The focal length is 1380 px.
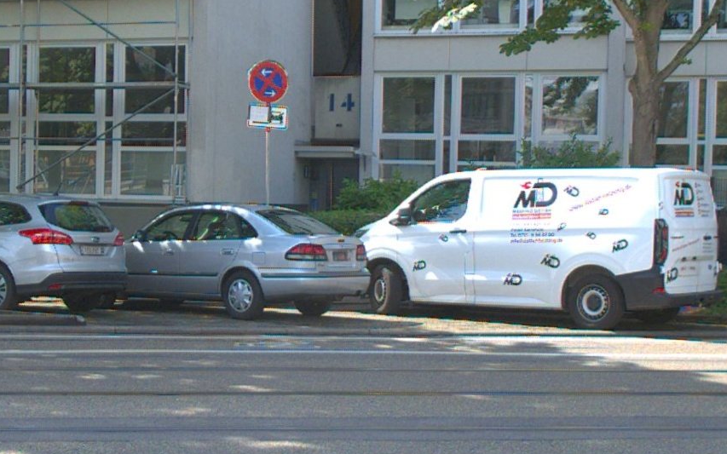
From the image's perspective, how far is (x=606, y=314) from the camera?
56.9 ft

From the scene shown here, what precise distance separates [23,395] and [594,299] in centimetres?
907

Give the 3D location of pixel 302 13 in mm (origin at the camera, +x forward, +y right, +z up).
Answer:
(32102, -1408, 4727)

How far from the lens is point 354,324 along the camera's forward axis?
56.5 feet

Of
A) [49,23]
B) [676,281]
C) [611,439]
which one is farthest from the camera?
[49,23]

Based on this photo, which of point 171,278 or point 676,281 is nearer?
point 676,281

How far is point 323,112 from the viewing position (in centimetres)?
3303

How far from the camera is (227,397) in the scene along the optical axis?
1034 centimetres

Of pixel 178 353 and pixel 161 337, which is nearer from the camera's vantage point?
pixel 178 353

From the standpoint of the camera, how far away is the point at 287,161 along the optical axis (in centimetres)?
3115

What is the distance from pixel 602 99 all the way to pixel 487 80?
429 centimetres

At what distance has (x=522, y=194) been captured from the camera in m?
18.0

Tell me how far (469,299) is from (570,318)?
1.39 meters

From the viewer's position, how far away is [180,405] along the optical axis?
967 cm

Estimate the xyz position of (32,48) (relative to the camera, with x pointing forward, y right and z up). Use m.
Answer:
(26.26, -6.39, 3.32)

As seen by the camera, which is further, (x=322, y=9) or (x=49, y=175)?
(x=322, y=9)

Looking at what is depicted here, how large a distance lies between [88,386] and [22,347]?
324 cm

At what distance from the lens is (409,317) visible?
18.5m

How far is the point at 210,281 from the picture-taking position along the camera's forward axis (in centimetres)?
1784

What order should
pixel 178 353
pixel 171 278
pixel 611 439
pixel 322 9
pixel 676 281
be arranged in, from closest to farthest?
pixel 611 439
pixel 178 353
pixel 676 281
pixel 171 278
pixel 322 9

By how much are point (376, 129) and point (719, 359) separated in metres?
18.7

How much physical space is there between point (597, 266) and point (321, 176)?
634 inches

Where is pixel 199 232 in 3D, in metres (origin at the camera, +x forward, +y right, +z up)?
(18.15, -2.18, -0.07)
